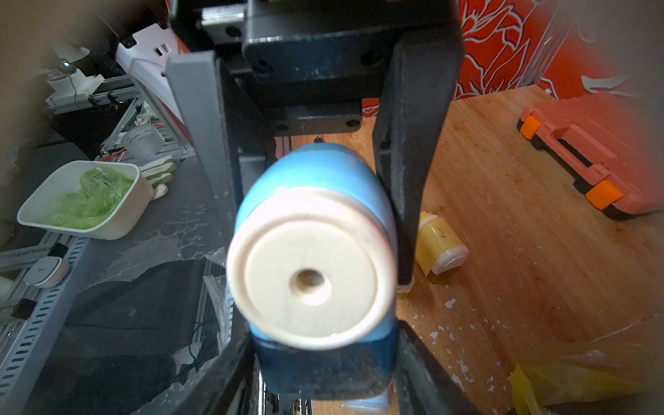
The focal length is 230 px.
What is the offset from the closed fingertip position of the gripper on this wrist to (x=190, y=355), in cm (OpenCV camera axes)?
(-20.8, 16.9, 26.2)

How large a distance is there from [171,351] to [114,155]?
601 millimetres

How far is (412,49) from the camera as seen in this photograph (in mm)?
72

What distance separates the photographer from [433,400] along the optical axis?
0.063 m

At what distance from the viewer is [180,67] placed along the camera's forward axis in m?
0.080

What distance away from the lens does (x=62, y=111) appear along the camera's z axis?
865 mm

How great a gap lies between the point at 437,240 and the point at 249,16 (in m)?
0.341

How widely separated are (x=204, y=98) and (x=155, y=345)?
1.458ft

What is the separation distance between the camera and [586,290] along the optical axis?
350 mm

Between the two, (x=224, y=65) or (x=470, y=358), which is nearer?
(x=224, y=65)

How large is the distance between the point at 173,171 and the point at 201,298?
1.178 ft

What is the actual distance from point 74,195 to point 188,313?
401mm

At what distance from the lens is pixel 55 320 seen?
41.5 centimetres

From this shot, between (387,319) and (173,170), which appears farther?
(173,170)

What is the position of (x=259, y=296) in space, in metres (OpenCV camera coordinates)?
(-0.018, 0.024, 0.064)

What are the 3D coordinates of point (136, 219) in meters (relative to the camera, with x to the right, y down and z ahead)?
(-0.418, 0.035, 0.515)

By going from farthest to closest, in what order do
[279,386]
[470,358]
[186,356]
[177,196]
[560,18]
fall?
[560,18], [177,196], [186,356], [470,358], [279,386]

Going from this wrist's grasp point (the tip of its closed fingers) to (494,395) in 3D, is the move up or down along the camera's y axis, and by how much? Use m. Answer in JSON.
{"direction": "down", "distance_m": 0.177}

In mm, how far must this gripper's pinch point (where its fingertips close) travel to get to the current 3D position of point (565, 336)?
419

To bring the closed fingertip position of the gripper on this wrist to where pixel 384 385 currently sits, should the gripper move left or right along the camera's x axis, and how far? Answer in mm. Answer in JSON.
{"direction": "right", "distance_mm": 20}

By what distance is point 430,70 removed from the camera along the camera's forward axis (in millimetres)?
73

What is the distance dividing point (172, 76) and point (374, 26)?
0.229 ft

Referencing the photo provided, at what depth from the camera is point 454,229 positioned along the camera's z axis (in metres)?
0.431

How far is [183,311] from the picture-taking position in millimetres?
397

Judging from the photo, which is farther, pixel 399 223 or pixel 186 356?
pixel 186 356

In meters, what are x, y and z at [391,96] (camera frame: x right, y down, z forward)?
(0.023, -0.035, 0.082)

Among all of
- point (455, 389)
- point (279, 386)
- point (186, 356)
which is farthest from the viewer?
point (186, 356)
